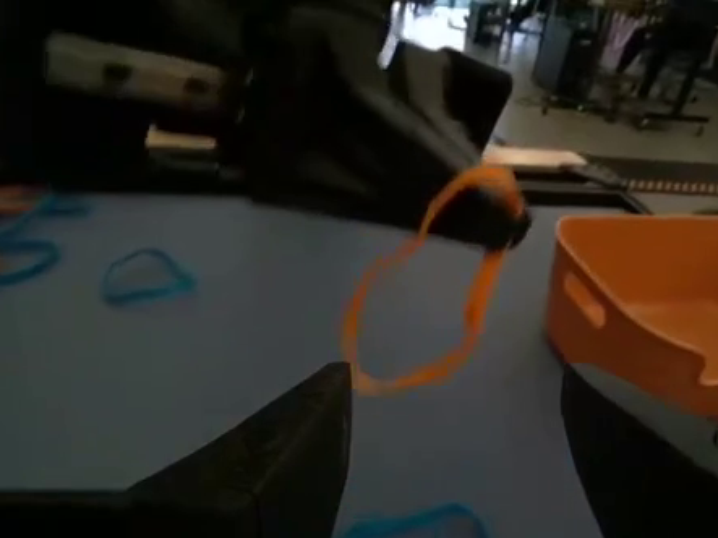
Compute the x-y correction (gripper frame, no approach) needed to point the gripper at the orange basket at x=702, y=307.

23.0 cm right and 10.7 cm down.

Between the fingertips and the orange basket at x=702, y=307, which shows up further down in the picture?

The fingertips.

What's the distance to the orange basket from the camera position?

43.3 cm.

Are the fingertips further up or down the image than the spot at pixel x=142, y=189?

Down.

